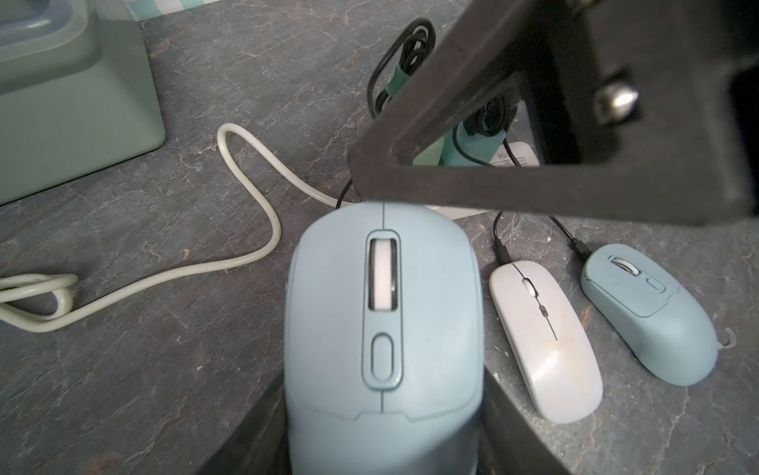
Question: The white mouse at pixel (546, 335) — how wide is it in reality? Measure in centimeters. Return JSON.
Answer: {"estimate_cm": 5.5}

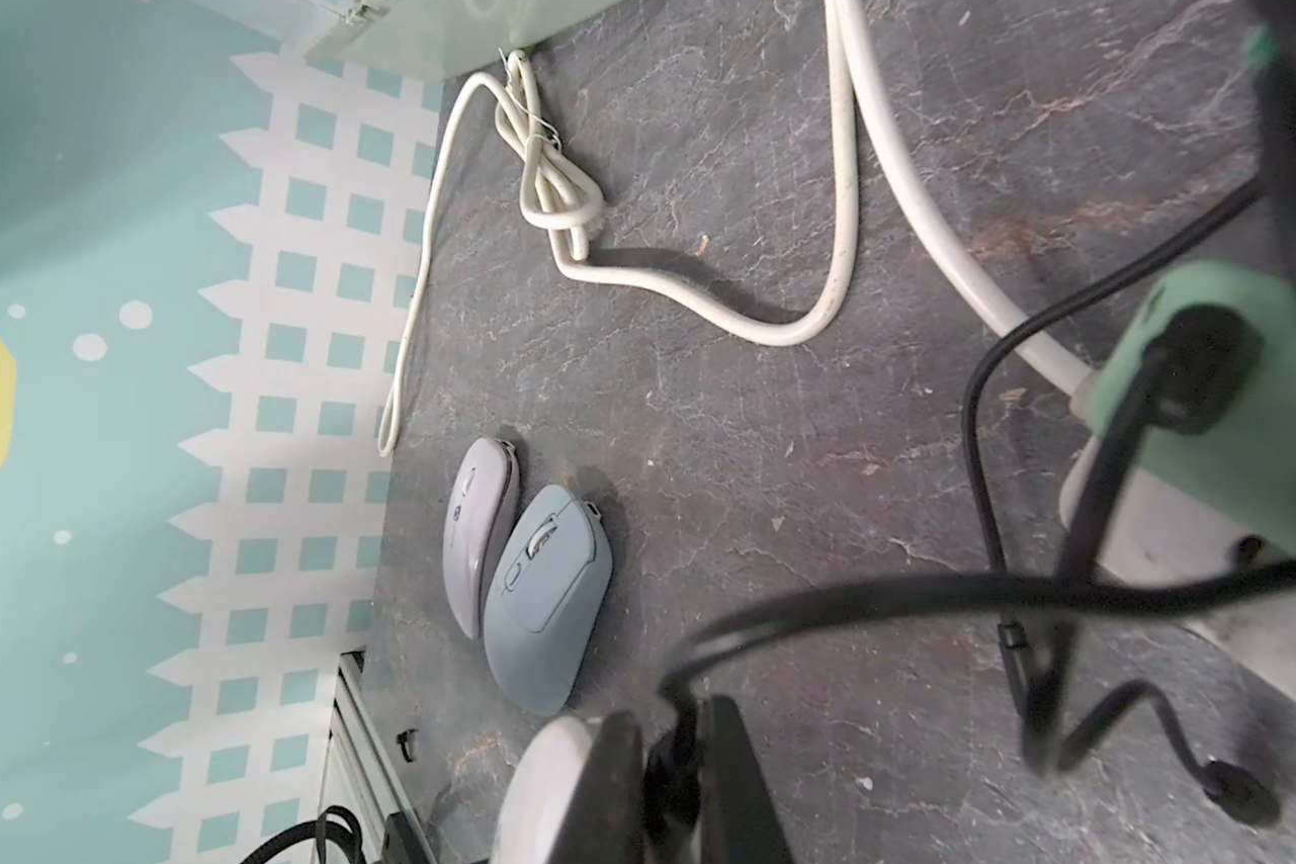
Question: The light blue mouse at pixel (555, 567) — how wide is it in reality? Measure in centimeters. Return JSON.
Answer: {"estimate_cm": 5.3}

